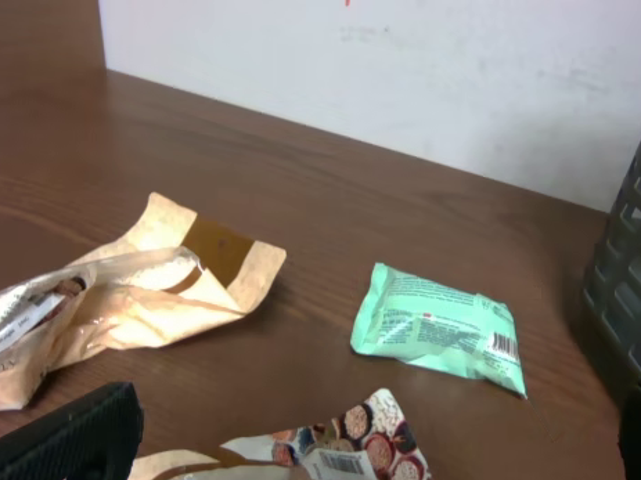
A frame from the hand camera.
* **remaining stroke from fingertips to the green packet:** 7.1 inches
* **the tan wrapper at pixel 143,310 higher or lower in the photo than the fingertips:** higher
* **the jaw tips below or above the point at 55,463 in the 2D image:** above
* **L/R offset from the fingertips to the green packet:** 2.1 inches right
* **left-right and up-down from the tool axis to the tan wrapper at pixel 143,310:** 5.0 inches left, then 3.2 inches down
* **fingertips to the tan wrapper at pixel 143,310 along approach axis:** 6.2 inches
